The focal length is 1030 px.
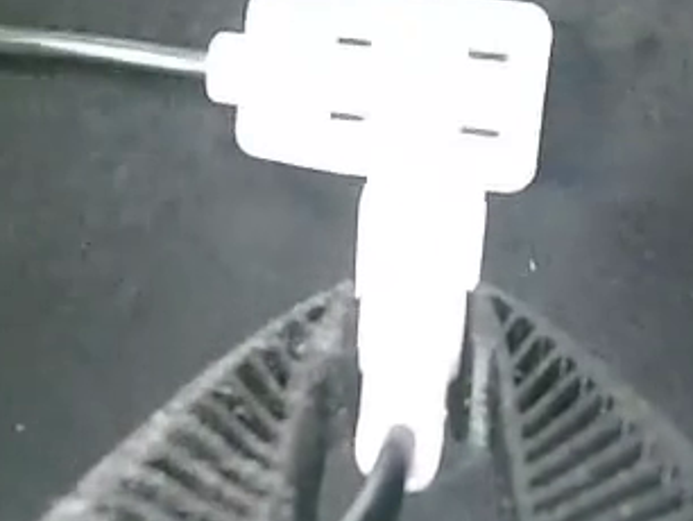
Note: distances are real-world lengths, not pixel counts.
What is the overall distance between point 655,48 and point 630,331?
0.050m

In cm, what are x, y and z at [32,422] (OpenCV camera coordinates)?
(-5.6, 2.9, 19.7)

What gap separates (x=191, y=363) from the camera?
0.192 meters

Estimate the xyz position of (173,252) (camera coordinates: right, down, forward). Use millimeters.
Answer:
(-31, -2, 189)

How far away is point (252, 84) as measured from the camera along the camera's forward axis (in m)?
0.164

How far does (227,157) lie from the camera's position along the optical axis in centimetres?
18.6

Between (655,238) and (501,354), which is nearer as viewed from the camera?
(501,354)

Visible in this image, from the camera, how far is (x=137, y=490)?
0.317 ft

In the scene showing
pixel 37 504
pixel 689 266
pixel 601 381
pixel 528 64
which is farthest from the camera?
pixel 37 504

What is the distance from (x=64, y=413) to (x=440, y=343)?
0.095 metres

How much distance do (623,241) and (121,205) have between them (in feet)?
0.295

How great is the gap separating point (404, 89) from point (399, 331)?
4.7 cm

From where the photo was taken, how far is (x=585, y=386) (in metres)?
0.110

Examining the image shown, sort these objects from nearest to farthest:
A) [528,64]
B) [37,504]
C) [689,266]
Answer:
[528,64] < [689,266] < [37,504]

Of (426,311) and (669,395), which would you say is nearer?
(426,311)

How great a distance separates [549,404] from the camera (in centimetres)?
10.8

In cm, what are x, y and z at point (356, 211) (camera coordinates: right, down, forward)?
(0.2, -0.9, 18.4)

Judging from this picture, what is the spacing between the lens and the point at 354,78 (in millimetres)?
159

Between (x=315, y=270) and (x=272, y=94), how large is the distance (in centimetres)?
3.7

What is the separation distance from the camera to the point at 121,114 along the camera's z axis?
0.187 metres

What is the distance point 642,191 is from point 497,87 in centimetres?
4.0

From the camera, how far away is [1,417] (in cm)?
19.8
